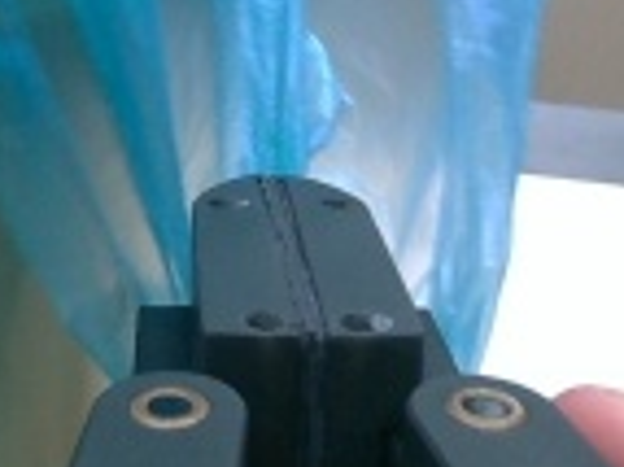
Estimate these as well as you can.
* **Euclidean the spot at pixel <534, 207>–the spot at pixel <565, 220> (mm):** 19
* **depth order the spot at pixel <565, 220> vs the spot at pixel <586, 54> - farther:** spot at pixel <586, 54>
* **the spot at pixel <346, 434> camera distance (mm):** 83
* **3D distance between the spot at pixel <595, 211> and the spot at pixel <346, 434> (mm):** 456
